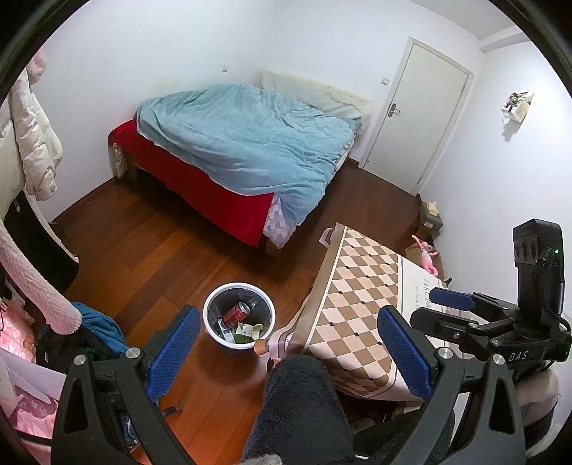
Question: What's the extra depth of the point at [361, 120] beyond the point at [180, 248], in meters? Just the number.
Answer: 1.09

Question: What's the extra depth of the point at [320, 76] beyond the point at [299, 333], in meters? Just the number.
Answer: 1.62

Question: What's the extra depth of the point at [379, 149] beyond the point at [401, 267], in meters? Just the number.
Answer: 1.65

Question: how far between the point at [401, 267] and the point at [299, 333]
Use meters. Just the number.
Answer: 0.53

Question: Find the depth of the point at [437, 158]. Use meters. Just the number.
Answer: 2.17

